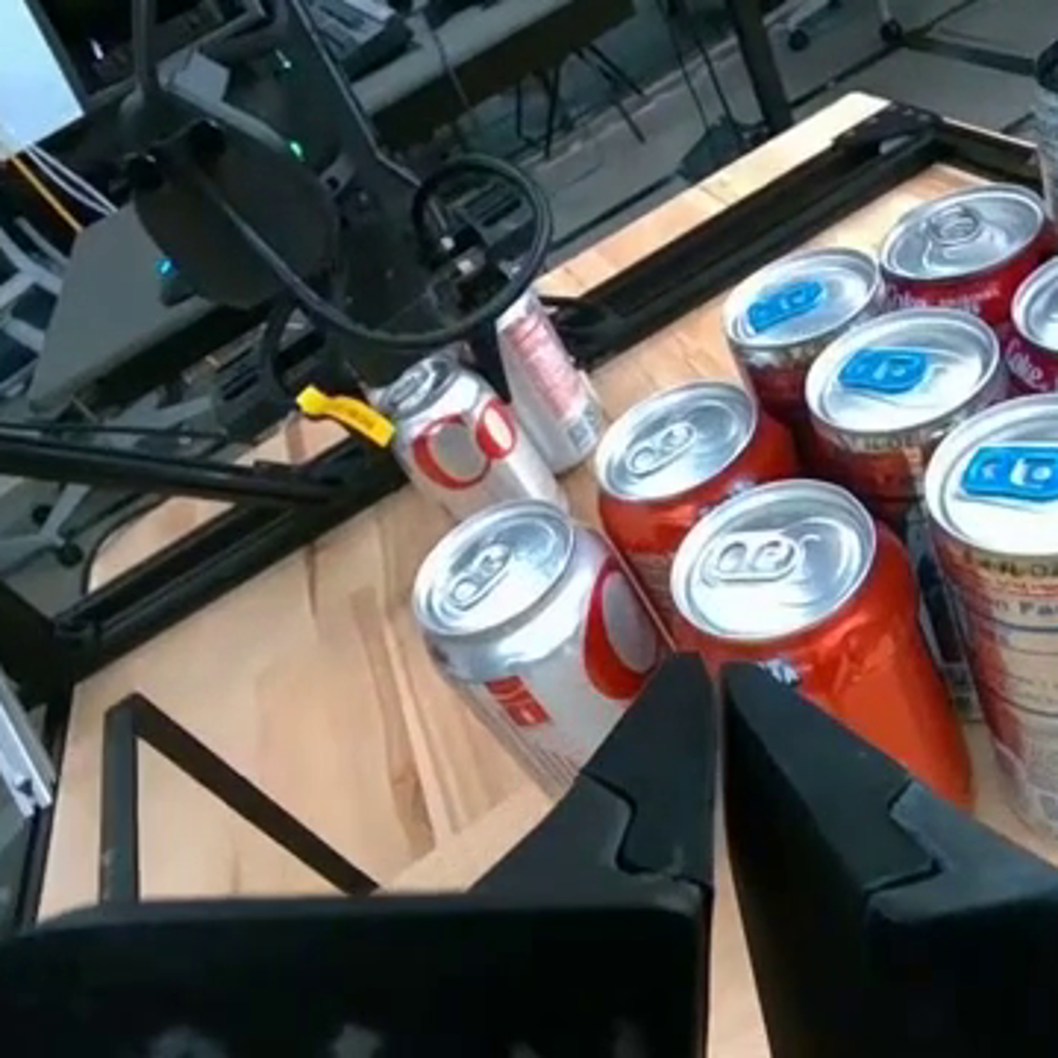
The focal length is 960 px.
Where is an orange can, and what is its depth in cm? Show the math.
Position in the image: (695, 445)
Edges: (622, 554), (748, 392)
Span in pixels = sqrt((748 - 622)^2 + (554 - 392)^2) = 205 px
Real span: about 6.4 cm
Distance from the camera = focal length * real span / span in pixels = 960 * 6.4 / 205 = 30.0 cm
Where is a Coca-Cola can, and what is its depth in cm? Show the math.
Position in the image: (545, 642)
Edges: (467, 698), (615, 559)
Span in pixels = sqrt((615 - 467)^2 + (698 - 559)^2) = 203 px
Real span: about 6.0 cm
Distance from the camera = focal length * real span / span in pixels = 960 * 6.0 / 203 = 28.4 cm
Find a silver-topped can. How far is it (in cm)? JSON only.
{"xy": [1053, 468], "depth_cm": 21.5}
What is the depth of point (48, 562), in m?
2.642
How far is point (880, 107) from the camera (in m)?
0.803
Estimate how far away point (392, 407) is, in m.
0.465
